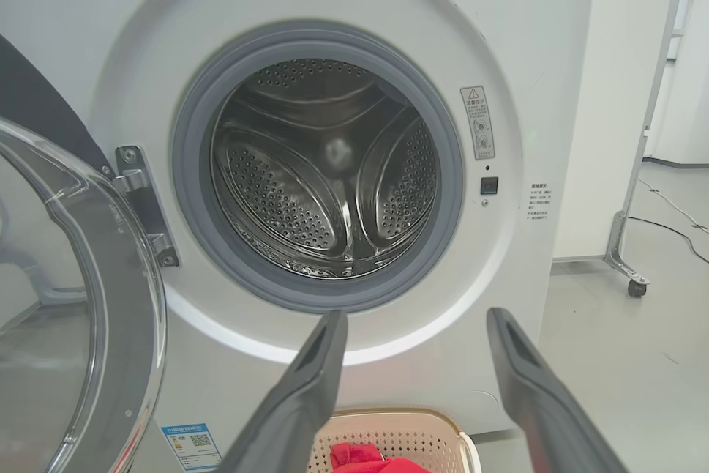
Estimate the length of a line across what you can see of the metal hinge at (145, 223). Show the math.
Physical size ≈ 12.5 cm
Edge pixels: (120, 147), (160, 266)
Size in the image = √((160 - 120)² + (266 - 147)²) = 126 px
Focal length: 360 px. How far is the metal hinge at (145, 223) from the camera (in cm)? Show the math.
Distance = focal length · physical size / size in the image = 360 · 12.5 / 126 = 35.7 cm
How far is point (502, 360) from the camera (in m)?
0.082
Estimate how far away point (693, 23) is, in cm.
225.2
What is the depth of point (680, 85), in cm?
244.1
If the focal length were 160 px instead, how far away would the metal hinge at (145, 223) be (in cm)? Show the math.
Distance = focal length · physical size / size in the image = 160 · 12.5 / 126 = 15.9 cm
